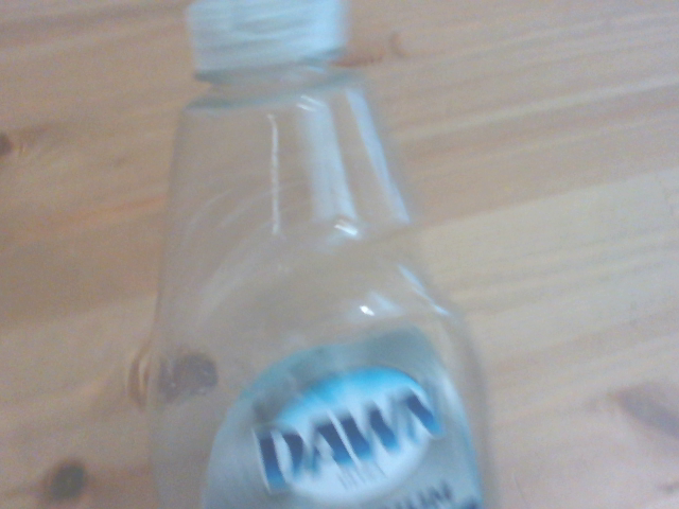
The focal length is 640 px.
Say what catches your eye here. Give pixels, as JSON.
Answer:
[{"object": "white cap", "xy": [265, 37]}, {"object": "blue logo", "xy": [345, 431]}]

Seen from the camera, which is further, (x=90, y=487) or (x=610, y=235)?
(x=610, y=235)

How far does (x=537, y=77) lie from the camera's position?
0.359 metres

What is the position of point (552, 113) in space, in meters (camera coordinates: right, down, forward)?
(0.117, -0.081, 0.351)

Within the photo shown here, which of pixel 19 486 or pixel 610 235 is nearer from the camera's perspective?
pixel 19 486

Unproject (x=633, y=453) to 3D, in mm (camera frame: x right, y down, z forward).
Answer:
(132, 85, 288)

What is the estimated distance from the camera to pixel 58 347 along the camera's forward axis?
0.927 ft

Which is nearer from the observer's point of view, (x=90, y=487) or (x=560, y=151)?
(x=90, y=487)

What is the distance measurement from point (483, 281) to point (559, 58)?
0.479ft

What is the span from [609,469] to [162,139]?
26.0 centimetres

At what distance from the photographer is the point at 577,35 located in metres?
0.372

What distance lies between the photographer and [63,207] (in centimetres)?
30.6

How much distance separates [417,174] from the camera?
1.081 feet

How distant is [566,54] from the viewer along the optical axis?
1.202 ft

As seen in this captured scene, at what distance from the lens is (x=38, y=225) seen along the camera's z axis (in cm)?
30.2

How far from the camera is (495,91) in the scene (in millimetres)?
353

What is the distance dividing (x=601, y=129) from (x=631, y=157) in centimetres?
2.2

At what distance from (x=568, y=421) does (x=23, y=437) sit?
0.234 m
